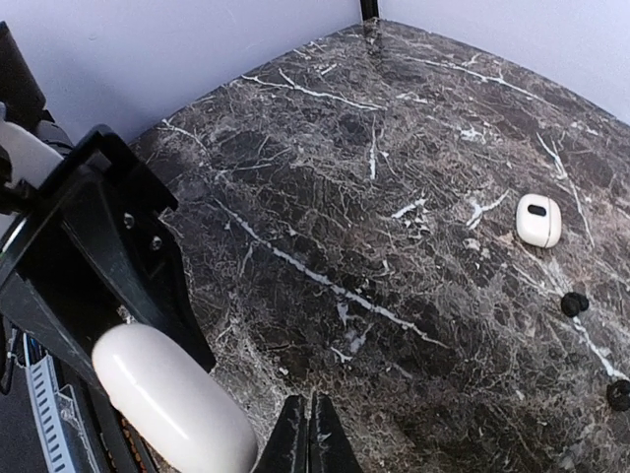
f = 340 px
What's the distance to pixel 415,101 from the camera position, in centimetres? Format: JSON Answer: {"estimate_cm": 41.4}
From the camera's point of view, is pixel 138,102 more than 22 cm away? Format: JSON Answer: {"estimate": true}
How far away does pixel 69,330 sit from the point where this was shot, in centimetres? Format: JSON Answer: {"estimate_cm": 9.3}
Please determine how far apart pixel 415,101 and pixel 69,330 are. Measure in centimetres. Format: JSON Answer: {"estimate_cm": 45.0}
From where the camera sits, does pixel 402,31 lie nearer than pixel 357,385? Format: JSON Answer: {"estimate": false}
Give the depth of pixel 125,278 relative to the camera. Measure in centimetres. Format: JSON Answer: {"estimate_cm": 9.7}
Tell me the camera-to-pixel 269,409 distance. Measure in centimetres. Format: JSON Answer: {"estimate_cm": 22.9}
